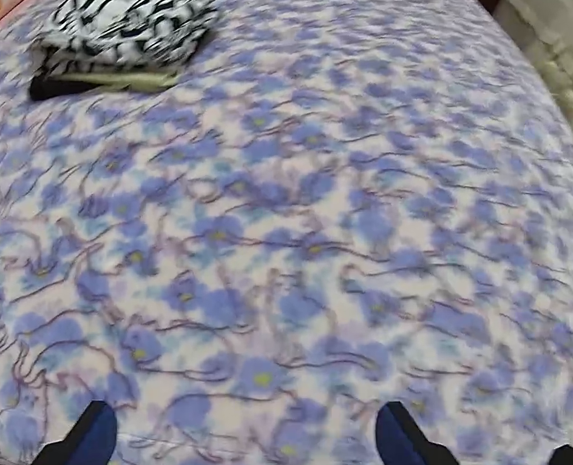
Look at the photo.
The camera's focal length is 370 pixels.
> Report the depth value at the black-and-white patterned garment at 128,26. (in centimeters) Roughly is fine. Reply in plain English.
About 52 centimetres.
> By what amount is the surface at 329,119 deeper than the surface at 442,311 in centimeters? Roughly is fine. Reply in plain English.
11 centimetres behind.
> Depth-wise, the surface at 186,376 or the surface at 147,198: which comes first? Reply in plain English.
The surface at 186,376, it seems.
